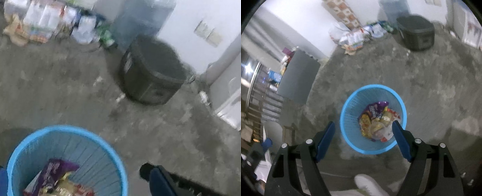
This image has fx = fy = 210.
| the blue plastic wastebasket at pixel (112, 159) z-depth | 479 mm |
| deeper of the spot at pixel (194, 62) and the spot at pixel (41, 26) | the spot at pixel (194, 62) |
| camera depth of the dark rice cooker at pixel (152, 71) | 818 mm |
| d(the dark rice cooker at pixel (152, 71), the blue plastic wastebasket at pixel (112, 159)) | 442 mm |
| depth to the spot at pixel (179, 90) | 1184 mm |
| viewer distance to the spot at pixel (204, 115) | 1159 mm |
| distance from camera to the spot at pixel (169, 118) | 997 mm |
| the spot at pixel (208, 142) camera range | 1041 mm |
